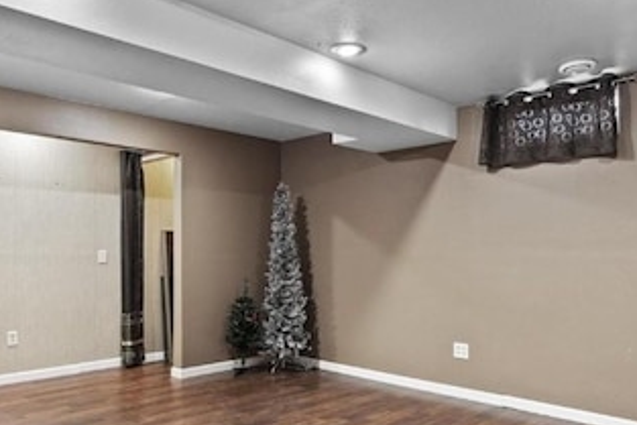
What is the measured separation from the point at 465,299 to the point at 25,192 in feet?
14.5

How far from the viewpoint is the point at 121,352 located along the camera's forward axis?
18.6 feet

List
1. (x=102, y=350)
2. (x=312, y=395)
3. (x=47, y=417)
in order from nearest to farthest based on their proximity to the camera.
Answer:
1. (x=47, y=417)
2. (x=312, y=395)
3. (x=102, y=350)

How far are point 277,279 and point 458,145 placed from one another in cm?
224

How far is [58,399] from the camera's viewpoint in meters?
4.26

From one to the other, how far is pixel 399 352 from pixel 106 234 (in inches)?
135

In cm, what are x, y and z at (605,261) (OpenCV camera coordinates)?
(209, 39, 396)

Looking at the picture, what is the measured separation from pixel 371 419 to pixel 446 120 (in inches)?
103

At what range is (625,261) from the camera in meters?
3.87

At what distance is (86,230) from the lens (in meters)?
5.57

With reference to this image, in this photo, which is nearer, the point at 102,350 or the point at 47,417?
the point at 47,417

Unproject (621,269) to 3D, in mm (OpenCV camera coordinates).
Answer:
(2172, 438, 3887)

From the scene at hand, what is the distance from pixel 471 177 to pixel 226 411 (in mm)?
2891

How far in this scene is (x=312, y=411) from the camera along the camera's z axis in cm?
408

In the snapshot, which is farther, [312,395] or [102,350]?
[102,350]

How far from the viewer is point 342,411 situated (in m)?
4.09

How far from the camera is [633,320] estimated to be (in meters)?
3.81

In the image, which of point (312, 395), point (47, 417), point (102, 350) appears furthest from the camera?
point (102, 350)

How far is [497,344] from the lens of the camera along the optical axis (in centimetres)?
444

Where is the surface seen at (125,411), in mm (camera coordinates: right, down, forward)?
(-1566, 1618, 3985)

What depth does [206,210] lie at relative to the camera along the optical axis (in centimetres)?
550

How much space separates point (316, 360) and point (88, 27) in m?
4.28

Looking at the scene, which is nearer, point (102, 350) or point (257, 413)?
point (257, 413)
